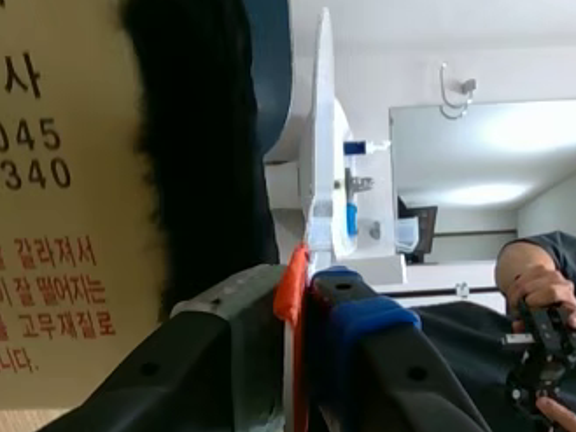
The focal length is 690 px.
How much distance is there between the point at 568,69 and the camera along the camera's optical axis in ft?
8.584

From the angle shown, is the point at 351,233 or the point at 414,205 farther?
the point at 414,205

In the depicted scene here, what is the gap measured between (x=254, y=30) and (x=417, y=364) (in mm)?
540

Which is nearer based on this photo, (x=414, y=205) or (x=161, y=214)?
(x=161, y=214)

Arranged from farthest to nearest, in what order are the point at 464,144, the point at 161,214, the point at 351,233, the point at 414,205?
the point at 414,205 > the point at 464,144 > the point at 351,233 > the point at 161,214

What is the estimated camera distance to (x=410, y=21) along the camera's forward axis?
2.505 meters

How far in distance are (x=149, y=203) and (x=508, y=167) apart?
3.179m

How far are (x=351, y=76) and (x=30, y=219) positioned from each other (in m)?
2.687

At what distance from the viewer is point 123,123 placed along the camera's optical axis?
0.441 ft

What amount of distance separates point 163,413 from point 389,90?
8.964 feet

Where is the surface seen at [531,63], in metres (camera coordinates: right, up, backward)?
(0.953, 0.598, -2.644)

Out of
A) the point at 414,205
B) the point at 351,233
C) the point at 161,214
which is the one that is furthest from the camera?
the point at 414,205

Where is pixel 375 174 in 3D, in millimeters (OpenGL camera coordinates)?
(348, 163, -2701)

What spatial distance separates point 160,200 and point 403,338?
6.5 centimetres

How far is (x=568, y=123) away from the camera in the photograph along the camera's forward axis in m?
2.715

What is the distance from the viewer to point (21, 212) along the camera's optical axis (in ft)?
0.477

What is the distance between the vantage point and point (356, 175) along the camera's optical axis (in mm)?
2720

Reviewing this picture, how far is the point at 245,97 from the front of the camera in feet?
0.496

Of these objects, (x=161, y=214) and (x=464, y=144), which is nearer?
(x=161, y=214)

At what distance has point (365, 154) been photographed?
2712mm

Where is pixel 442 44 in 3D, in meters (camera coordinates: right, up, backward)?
(0.602, 0.666, -2.674)

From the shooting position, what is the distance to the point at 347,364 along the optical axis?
0.315ft

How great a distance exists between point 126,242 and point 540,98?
8.917ft
